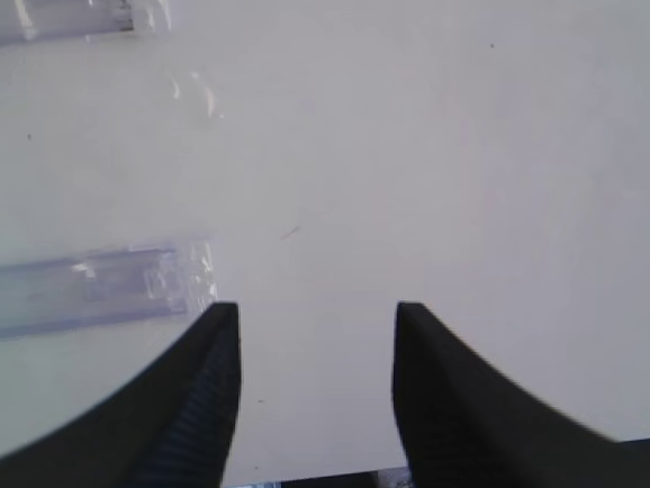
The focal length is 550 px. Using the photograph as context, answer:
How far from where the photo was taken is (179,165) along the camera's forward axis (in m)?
0.24

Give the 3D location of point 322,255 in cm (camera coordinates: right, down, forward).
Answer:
(-0.1, 0.5, 25.3)

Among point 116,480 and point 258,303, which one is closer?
point 116,480

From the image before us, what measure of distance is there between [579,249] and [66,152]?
234mm

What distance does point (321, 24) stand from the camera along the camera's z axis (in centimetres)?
22.4

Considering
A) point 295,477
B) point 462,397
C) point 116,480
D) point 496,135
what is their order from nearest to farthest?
1. point 116,480
2. point 462,397
3. point 496,135
4. point 295,477

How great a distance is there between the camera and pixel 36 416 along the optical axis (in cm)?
26.5

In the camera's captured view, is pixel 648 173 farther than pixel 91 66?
Yes

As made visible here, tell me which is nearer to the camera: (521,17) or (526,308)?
(521,17)

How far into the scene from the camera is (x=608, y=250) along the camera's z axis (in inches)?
10.29

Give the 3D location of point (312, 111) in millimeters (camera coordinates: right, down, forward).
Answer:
(-6, -57, 234)

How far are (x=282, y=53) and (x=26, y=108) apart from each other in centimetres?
10.8

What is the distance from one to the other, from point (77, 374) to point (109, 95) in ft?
0.43

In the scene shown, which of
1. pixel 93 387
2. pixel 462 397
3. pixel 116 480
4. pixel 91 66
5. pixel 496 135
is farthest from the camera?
pixel 93 387

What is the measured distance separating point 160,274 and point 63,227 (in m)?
0.05

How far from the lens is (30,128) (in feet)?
0.75

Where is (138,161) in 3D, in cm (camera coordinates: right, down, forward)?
(-8.0, -3.6, 23.5)

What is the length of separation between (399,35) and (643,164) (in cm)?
12.6

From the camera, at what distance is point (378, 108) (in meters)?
0.23

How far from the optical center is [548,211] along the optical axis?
0.25m

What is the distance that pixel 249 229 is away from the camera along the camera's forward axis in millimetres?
247

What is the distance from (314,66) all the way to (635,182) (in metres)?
0.15

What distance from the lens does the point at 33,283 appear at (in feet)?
0.81
